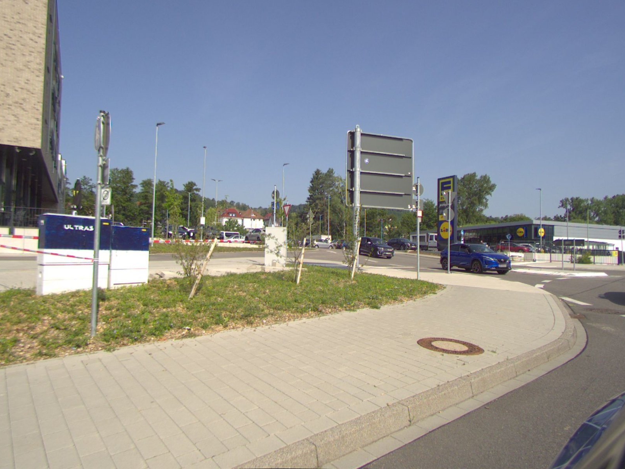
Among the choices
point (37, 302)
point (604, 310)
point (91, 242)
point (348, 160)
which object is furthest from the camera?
point (348, 160)

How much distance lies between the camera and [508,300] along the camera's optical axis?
9.00 metres

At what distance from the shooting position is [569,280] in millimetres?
17757

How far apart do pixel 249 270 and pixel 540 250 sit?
153 ft

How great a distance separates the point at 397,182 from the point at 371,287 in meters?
8.08

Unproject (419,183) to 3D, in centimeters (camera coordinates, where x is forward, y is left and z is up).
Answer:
(1270, -341, 158)

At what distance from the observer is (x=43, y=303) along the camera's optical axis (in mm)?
5683

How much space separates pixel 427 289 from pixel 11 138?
71.6 feet

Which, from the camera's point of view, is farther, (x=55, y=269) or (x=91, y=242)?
(x=91, y=242)

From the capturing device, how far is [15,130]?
761 inches

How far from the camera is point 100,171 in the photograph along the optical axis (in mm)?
4586

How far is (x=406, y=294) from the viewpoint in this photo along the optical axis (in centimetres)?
880

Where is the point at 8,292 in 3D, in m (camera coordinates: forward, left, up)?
(6.23, 5.15, -0.94)

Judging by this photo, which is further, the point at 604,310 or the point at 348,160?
the point at 348,160

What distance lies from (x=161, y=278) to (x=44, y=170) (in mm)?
23549

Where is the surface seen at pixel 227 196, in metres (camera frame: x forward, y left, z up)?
(6.90, 1.53, 0.66)

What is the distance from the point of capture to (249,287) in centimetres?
809

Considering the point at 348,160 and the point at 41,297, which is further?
the point at 348,160

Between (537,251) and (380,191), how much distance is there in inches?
1542

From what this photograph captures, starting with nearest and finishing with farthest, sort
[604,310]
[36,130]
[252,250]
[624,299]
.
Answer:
1. [604,310]
2. [624,299]
3. [36,130]
4. [252,250]

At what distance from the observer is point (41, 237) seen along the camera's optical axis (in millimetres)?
6422

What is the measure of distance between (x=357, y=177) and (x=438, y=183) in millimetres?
31763

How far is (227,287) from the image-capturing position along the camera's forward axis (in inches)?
312
